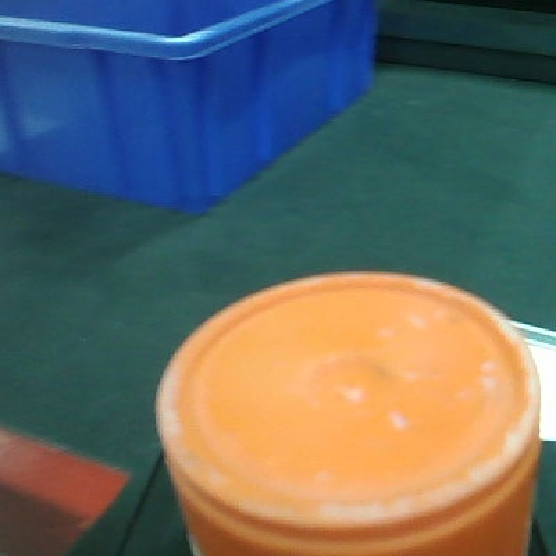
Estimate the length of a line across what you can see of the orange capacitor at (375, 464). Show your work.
Real size ≈ 4.0 cm
Opposite edges: (167, 464), (538, 464)
Size in the image = 538 − 167 = 371 px
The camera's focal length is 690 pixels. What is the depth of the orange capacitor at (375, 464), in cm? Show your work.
Distance = focal length × real size ÷ size in the image = 690 × 4.0 ÷ 371 = 7.4 cm
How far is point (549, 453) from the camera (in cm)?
9.5
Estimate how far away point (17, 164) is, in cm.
75.4
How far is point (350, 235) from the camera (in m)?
0.660
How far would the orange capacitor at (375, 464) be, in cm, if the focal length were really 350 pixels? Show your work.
Distance = focal length × real size ÷ size in the image = 350 × 4.0 ÷ 371 = 3.8 cm
